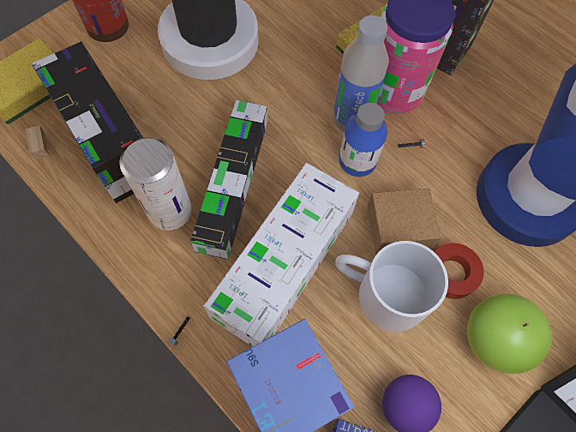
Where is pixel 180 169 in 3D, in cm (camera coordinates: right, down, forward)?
(-13.7, -6.0, 67.2)

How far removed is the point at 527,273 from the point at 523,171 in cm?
12.6

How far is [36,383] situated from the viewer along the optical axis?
1.439m

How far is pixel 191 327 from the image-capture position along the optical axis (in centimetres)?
59.3

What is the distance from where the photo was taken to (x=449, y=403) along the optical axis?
0.567m

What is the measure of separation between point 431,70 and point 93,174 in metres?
0.439

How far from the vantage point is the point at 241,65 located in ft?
2.372

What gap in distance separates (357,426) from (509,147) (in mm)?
386

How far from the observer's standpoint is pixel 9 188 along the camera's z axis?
5.470 feet

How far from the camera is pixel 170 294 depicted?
0.608 meters

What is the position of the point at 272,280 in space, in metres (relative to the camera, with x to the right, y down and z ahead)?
(-0.017, 0.068, 0.552)

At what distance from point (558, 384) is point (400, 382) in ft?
0.565

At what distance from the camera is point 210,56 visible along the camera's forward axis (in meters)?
0.700

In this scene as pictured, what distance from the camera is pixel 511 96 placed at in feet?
2.387

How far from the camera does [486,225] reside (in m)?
0.650

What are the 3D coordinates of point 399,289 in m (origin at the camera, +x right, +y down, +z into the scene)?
(0.131, 0.086, 0.611)
